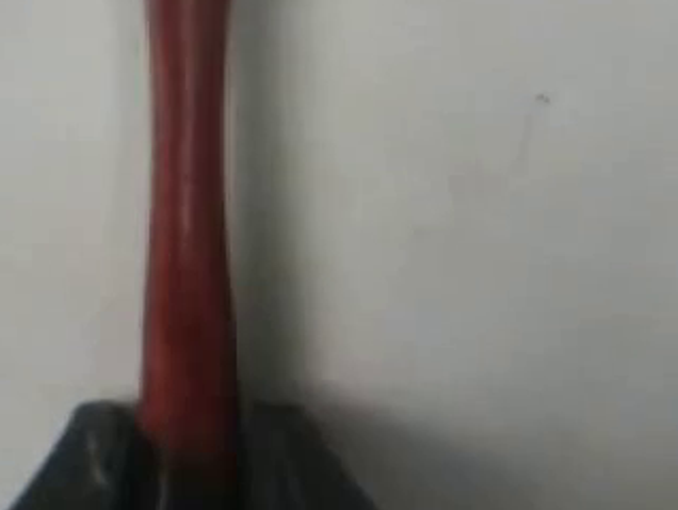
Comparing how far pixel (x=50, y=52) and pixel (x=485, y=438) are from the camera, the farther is pixel (x=485, y=438).
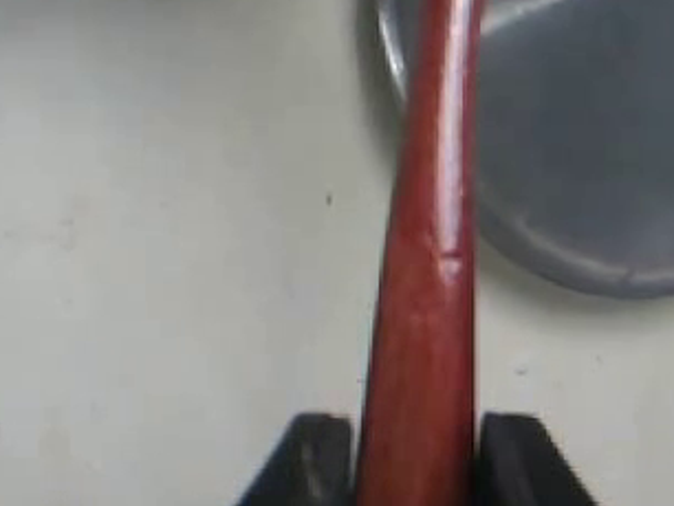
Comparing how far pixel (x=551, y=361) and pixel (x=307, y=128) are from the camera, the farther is pixel (x=551, y=361).
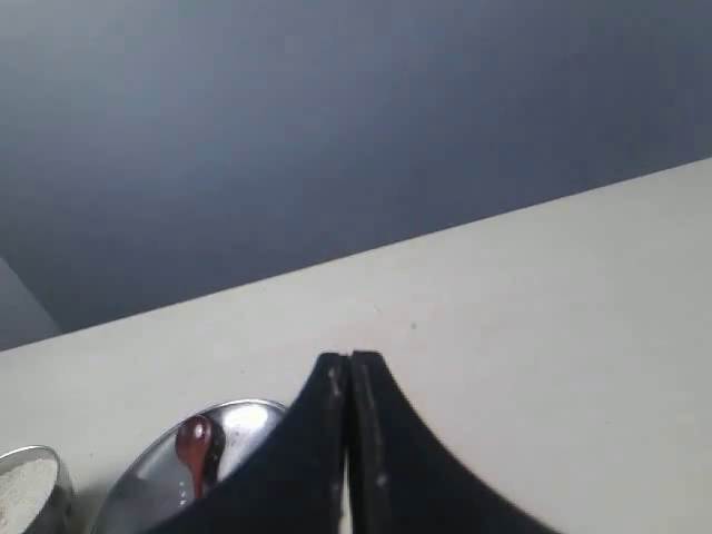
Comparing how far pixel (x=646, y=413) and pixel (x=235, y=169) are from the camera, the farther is pixel (x=235, y=169).
